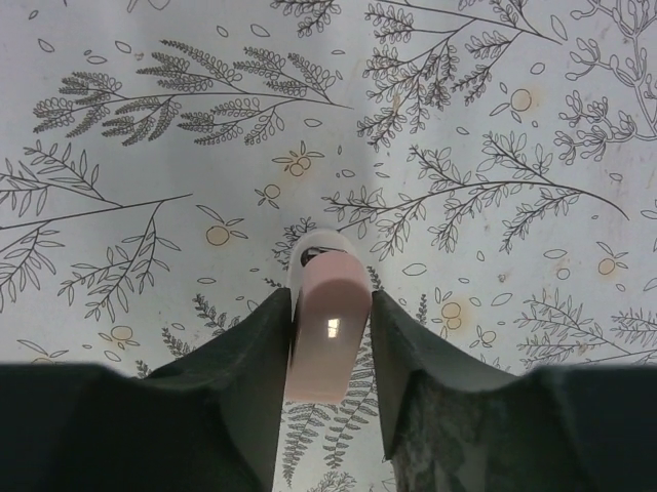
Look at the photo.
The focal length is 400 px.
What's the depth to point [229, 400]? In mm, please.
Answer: 64mm
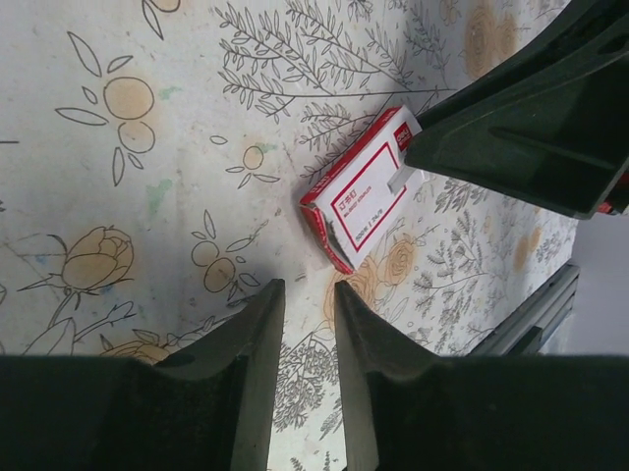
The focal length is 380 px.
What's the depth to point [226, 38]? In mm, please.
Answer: 116mm
